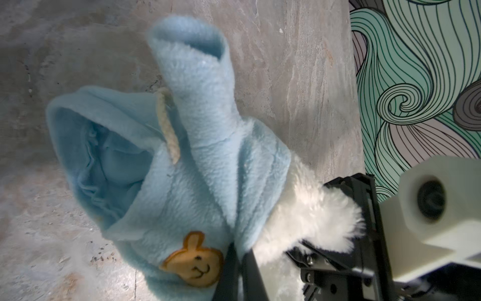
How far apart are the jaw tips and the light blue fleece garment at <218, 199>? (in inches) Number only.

1.4

